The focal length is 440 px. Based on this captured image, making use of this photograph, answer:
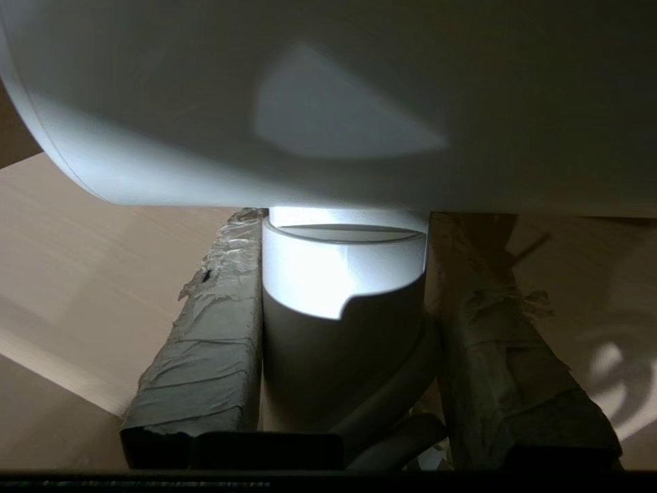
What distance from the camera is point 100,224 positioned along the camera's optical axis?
188 mm

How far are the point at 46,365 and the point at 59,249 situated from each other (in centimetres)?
8.6

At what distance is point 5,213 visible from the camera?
0.188 m

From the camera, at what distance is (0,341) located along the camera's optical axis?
232 millimetres

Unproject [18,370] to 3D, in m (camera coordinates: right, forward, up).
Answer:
(-0.179, 0.243, -0.072)

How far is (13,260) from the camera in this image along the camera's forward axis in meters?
0.199

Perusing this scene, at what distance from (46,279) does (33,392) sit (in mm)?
83

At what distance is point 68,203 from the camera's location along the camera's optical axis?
184 mm

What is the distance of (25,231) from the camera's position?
19.1 centimetres

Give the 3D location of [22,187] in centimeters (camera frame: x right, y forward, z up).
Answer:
(-13.3, 18.2, 2.5)

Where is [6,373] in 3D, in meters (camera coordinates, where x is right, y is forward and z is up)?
(-0.184, 0.239, -0.073)

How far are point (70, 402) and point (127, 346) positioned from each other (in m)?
0.063

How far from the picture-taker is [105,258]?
196 millimetres

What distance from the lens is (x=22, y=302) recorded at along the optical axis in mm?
213

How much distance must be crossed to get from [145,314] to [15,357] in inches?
3.78

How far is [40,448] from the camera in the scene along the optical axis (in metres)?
0.227
